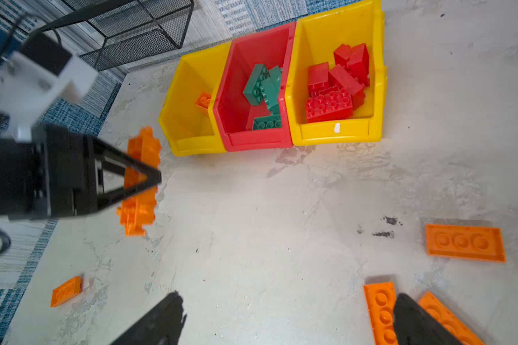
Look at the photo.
### Robot hand: nearer to the yellow bin near (351, 25) or to the small orange brick near (379, 292)? Answer in a sentence.
My pick is the small orange brick.

